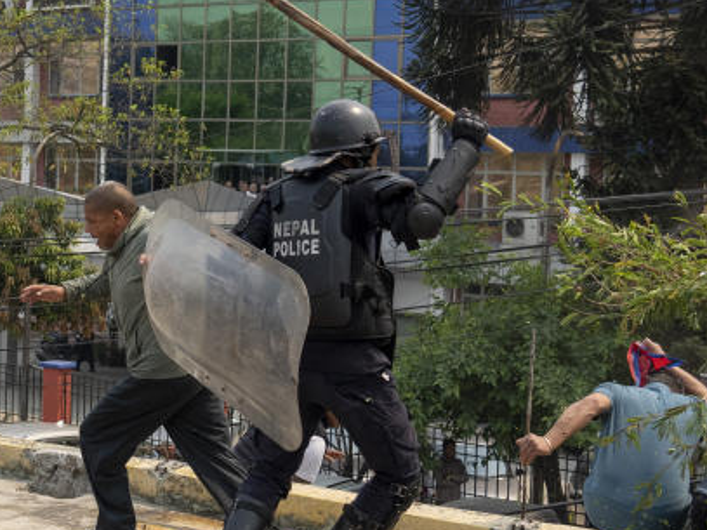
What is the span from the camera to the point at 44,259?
2221 centimetres

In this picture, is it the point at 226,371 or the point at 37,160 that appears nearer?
the point at 226,371

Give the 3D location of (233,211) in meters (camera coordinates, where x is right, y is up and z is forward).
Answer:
(-2.89, 1.30, 30.66)

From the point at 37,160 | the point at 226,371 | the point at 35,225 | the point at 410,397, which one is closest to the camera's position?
the point at 226,371

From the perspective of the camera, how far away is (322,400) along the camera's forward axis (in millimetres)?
4158

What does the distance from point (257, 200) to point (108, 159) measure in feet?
95.8

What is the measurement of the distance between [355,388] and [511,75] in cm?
1426

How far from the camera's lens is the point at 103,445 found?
194 inches

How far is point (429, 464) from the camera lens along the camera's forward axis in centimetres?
1468

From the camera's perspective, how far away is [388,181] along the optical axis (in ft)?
13.4

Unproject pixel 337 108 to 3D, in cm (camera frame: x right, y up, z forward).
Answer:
(-5, 52, 427)

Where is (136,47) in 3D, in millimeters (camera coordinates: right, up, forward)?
(-5931, 5928, 34600)

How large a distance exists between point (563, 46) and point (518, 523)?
1194 centimetres

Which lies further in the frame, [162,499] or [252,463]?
[162,499]

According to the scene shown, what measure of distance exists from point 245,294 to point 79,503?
2594 mm

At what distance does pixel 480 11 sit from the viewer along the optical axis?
1835 cm

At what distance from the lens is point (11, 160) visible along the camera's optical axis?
28.7 meters

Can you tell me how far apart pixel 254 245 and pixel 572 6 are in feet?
43.3

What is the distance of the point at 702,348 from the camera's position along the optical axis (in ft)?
47.2

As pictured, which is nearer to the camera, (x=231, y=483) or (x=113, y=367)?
(x=231, y=483)

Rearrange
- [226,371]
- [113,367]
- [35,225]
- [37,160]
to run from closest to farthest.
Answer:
1. [226,371]
2. [35,225]
3. [113,367]
4. [37,160]

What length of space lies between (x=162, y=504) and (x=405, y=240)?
2799 mm

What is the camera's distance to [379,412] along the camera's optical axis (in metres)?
4.11
